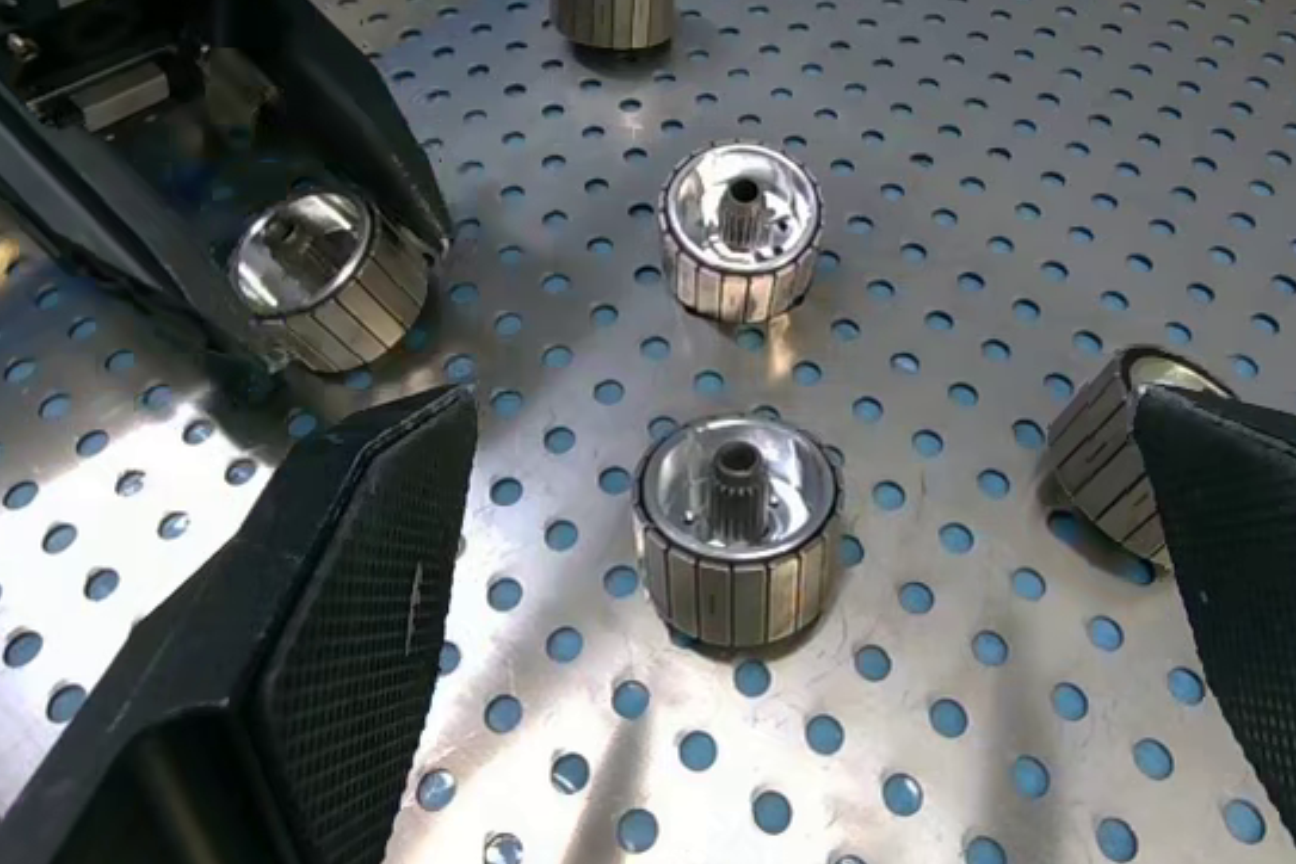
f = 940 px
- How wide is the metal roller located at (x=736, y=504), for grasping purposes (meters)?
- Approx. 0.032 m
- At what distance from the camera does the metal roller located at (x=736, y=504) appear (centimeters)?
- Approx. 15.6 cm
